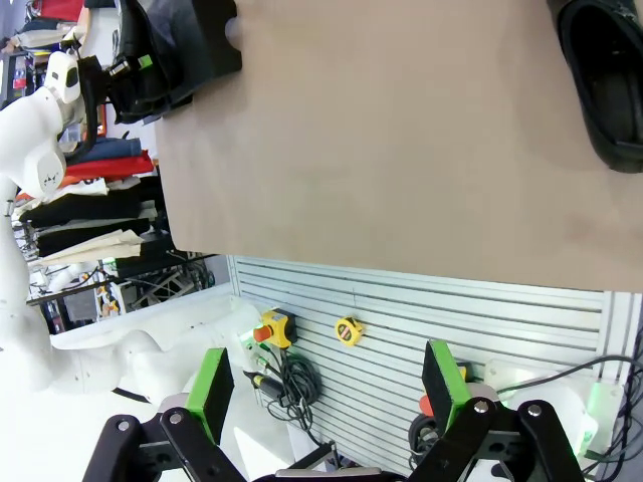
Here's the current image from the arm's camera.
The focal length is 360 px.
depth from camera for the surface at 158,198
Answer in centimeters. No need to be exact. 185
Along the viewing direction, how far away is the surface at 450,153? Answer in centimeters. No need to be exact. 39
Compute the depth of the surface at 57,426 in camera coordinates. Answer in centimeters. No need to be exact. 118
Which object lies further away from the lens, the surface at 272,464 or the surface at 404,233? surface at 272,464
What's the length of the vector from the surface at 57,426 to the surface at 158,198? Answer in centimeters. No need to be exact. 130
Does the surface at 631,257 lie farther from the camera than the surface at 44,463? no
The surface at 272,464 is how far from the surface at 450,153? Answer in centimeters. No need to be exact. 112
